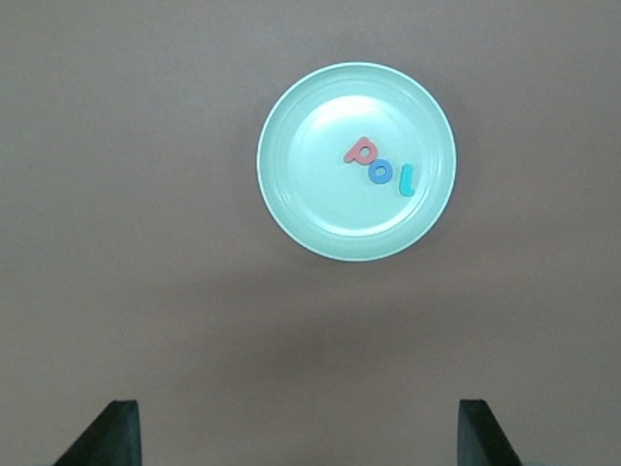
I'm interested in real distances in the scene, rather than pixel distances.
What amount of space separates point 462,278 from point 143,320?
345mm

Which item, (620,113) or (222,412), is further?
(222,412)

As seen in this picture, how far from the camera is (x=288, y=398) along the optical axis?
0.603 meters

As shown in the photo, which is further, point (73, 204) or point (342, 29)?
point (73, 204)

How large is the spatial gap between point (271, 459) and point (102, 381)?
205 millimetres

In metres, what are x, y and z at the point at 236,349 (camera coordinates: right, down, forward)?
(-0.079, 0.125, 0.595)

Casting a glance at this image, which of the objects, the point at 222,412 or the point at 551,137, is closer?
the point at 551,137

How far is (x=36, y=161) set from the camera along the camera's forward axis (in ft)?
1.854

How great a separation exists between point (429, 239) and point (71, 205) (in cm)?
37.6

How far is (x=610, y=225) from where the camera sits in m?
0.563

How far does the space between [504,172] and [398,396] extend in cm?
27.0

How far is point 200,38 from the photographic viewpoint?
0.540 metres

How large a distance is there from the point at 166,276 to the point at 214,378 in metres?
0.123

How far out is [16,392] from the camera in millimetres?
608

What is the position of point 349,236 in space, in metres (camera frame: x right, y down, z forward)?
(0.041, 0.003, 0.560)

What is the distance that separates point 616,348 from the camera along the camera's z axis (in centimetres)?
58.6

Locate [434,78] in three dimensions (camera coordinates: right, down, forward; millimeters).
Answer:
(127, -158, 542)

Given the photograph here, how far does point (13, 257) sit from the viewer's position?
22.96 inches

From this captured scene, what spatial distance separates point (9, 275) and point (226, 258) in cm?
23.2

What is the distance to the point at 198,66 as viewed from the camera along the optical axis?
0.545 m

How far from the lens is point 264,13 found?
1.755ft
